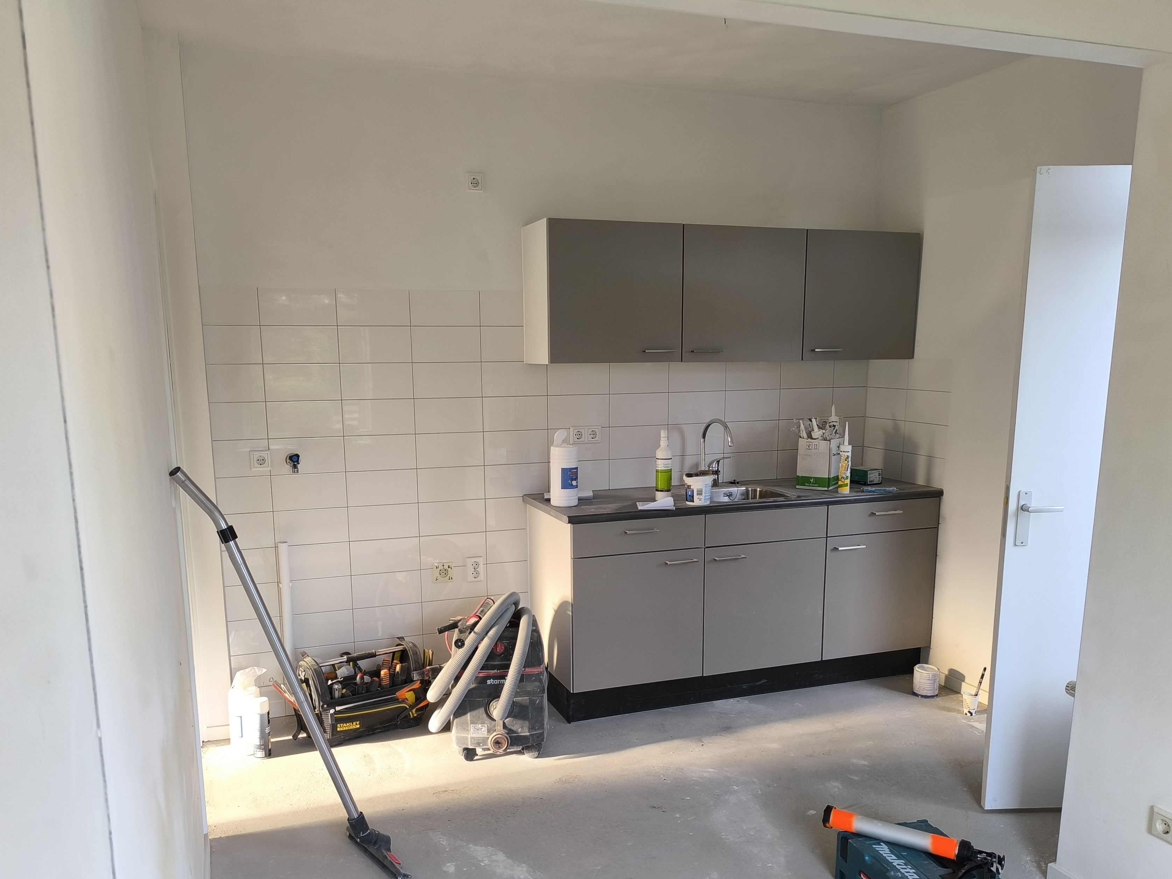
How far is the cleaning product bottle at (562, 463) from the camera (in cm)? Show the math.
Opposite edges: (564, 429), (563, 507)
True span: about 33.0 cm
Span in the image = sqrt((564 - 563)^2 + (507 - 429)^2) = 78 px
Focal length: about 950 px
Depth = focal length * true span / span in the image = 950 * 33.0 / 78 = 401.9 cm
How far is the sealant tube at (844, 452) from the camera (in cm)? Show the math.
Opposite edges: (847, 420), (843, 492)
True span: about 32.6 cm
Span in the image = sqrt((847 - 843)^2 + (492 - 420)^2) = 72 px
Depth = focal length * true span / span in the image = 950 * 32.6 / 72 = 430.1 cm
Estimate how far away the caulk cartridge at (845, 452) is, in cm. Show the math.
Opposite edges: (847, 420), (842, 492)
True span: about 32.6 cm
Span in the image = sqrt((847 - 842)^2 + (492 - 420)^2) = 72 px
Depth = focal length * true span / span in the image = 950 * 32.6 / 72 = 430.1 cm
